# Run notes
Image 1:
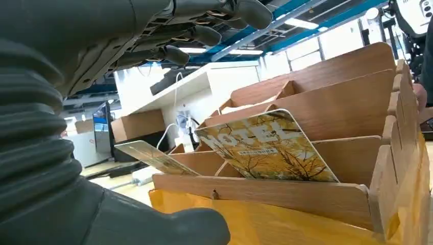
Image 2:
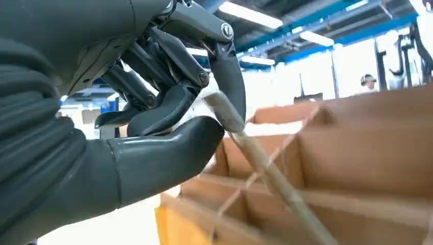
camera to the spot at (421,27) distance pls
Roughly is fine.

128 cm

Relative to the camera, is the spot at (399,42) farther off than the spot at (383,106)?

Yes

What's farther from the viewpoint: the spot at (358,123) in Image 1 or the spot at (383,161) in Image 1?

The spot at (358,123) in Image 1

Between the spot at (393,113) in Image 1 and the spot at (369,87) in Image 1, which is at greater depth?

The spot at (369,87) in Image 1

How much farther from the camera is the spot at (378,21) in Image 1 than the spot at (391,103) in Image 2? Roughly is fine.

126 cm

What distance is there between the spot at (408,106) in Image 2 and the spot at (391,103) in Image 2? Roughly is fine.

1 cm

